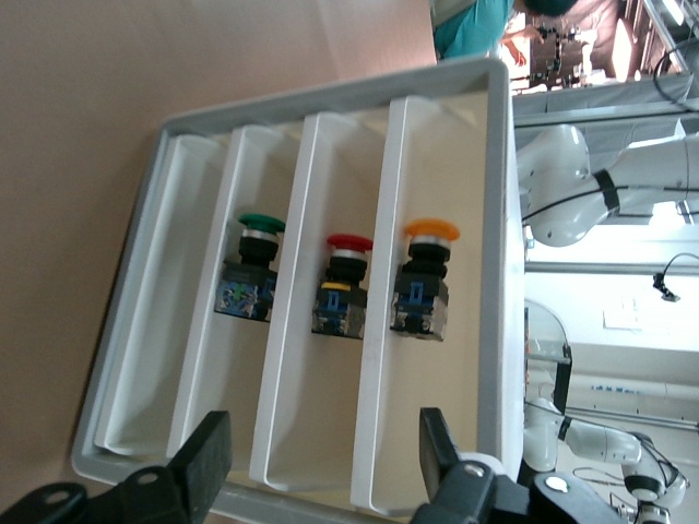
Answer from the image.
depth at pixel <98, 198> ... 0.32 metres
sensor-to-pixel <126, 384> distance ... 0.31 metres
distance camera to pixel <514, 276> ... 0.26 metres
pixel <319, 119> z-depth ... 0.31 metres
pixel <211, 93> depth from viewpoint ... 0.42 metres
